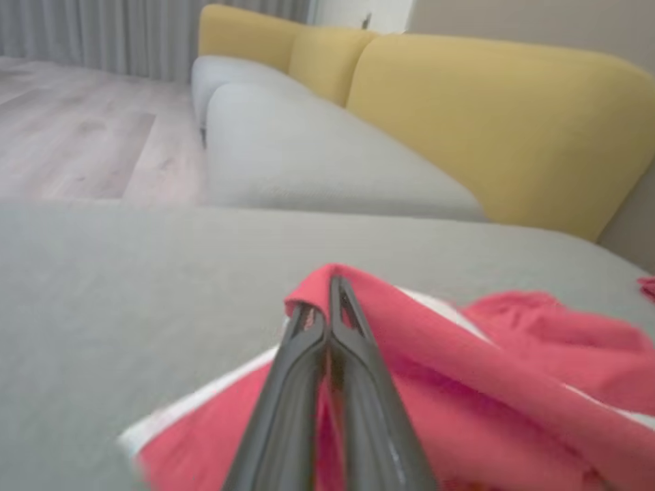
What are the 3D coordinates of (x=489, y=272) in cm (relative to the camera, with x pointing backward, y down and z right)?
(-35.0, 2.9, 17.1)

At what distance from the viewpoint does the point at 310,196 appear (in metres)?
0.570

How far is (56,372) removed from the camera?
15.9cm

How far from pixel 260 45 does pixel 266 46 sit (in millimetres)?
44

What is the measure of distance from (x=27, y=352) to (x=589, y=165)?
88.2 cm

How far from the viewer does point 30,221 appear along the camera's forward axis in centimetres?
26.9

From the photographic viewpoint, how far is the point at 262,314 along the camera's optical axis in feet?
0.731

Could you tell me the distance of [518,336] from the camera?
213 millimetres

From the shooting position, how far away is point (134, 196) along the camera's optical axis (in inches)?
43.28

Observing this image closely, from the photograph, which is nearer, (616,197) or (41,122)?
(616,197)

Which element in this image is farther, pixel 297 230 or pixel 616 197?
pixel 616 197

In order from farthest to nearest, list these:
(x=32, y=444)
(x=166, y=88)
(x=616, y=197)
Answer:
(x=166, y=88) → (x=616, y=197) → (x=32, y=444)

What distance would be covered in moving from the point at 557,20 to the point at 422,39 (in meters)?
0.396

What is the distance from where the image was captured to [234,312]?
0.219 metres

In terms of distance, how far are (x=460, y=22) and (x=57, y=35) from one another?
10.246 feet

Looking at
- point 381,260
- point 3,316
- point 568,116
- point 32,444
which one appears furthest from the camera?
point 568,116

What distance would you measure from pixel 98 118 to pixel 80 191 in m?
0.910

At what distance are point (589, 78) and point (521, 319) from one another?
65.3cm

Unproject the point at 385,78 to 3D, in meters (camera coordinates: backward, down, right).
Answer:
(-1.269, -0.627, 0.216)

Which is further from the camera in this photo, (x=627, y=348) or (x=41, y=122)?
(x=41, y=122)

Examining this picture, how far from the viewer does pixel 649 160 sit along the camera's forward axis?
2.376ft

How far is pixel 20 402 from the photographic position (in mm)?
143

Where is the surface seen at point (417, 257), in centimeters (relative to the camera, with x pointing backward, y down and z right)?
(-34.2, 1.2, 9.2)
